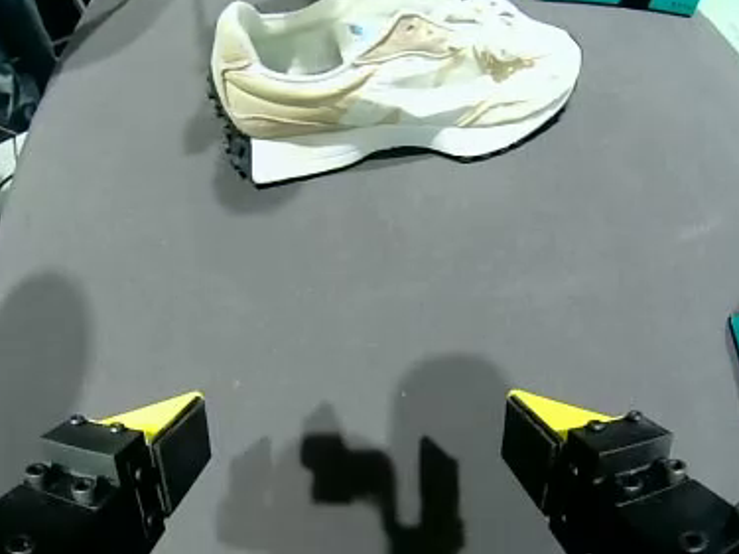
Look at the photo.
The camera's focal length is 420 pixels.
I'm trying to figure out if point [434, 405] or point [34, 81] is closer to the camera. Which? -> point [434, 405]
What's the camera depth reading for point [286, 288] in centimetres? -> 26.2 centimetres
Judging from the image, how far is point [641, 166] from point [605, 170] in centimetres? -> 4.2 centimetres
Does the gap between the lens and point [641, 166] exceed 16 centimetres? -> yes
Estimate the real-world distance between point [286, 288] and point [34, 81]. (Unit: centimetres) -> 144.1 centimetres
